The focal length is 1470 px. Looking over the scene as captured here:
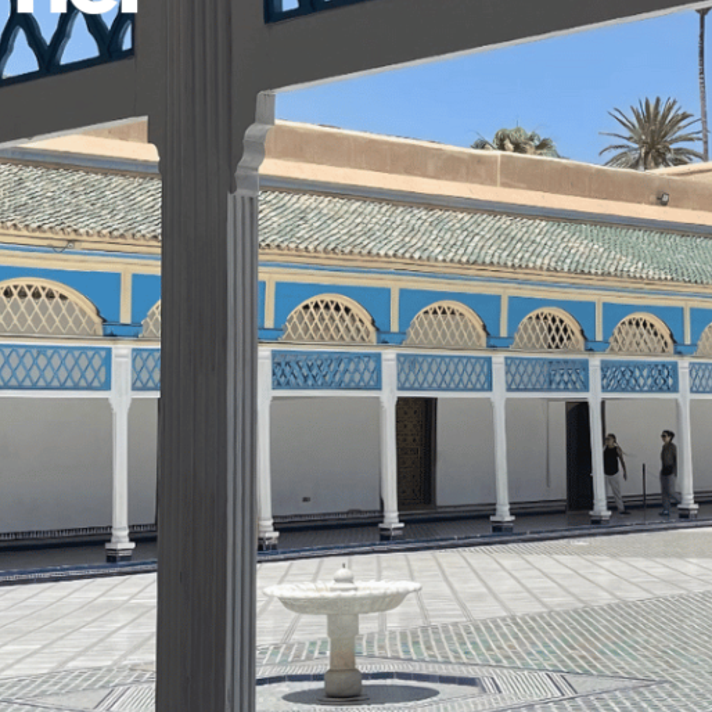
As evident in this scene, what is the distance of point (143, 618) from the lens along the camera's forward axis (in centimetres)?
1045

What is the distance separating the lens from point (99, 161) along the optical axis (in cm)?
1617

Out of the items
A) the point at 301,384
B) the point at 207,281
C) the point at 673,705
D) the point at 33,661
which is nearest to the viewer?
the point at 207,281

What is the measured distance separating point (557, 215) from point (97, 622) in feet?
38.1

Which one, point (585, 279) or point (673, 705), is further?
point (585, 279)

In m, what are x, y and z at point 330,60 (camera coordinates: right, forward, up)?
(-0.04, 2.29, 0.45)

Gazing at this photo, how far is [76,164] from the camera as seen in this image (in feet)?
52.5

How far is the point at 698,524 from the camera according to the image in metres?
18.3

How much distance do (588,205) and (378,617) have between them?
12405 millimetres

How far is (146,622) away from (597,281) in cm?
923

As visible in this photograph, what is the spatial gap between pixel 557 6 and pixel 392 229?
1504 cm

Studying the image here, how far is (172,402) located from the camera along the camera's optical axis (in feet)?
7.77

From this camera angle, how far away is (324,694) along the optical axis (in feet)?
23.3

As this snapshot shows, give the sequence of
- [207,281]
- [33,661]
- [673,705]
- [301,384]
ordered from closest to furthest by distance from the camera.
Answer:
[207,281] → [673,705] → [33,661] → [301,384]

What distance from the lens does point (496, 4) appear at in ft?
6.96

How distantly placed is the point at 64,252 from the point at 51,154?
8.34 ft

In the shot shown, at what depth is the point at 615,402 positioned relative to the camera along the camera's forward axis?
70.9 ft

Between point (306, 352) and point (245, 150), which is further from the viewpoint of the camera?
point (306, 352)

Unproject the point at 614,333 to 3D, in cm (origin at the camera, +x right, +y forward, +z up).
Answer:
(319, 1808, 29)

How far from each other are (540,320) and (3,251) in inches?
273

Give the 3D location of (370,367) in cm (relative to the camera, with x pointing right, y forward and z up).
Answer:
(16, 1581, -13)

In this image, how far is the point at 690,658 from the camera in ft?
26.8

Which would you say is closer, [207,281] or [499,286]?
[207,281]
